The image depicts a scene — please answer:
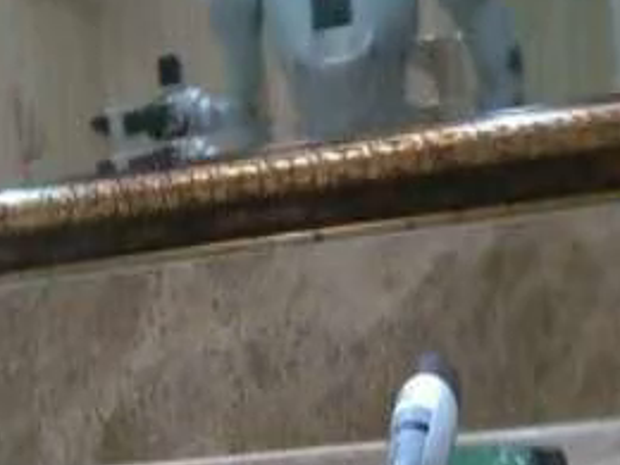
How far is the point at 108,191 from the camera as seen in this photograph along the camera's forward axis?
61.0 cm

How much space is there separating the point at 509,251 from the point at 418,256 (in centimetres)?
6.7

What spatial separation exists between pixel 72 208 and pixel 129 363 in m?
0.102

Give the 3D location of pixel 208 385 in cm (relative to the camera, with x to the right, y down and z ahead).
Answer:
(-7.9, 9.2, 62.2)

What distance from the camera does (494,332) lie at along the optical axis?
1.874 ft

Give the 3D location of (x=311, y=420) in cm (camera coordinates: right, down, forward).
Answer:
(0.2, 11.1, 60.6)

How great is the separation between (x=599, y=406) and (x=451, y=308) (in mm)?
122

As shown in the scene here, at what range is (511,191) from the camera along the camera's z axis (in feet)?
1.839

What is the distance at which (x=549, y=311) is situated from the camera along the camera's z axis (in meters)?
0.562

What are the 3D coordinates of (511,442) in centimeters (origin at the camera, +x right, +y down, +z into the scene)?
(15.0, 11.7, 56.1)

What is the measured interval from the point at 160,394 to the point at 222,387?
5.2 centimetres

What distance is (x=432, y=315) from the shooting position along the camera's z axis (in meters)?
0.580

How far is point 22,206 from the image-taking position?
2.043ft

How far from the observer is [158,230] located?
24.30 inches

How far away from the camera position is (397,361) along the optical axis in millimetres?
587

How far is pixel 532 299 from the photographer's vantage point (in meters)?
0.564
